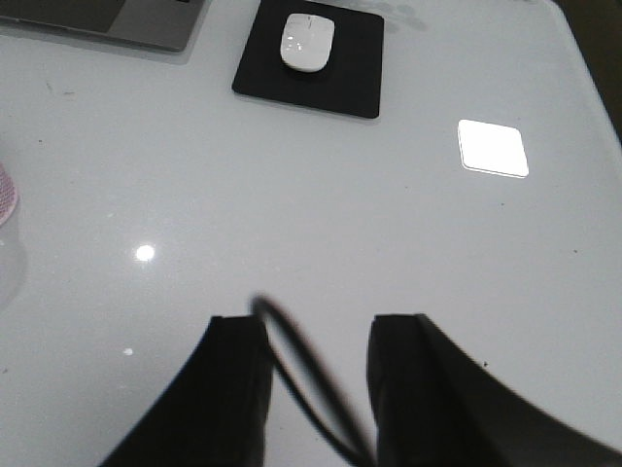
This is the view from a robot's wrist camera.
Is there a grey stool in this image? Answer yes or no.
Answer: no
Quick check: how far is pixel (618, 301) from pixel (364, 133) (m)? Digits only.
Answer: 0.284
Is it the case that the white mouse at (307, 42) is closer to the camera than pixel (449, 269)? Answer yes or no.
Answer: no
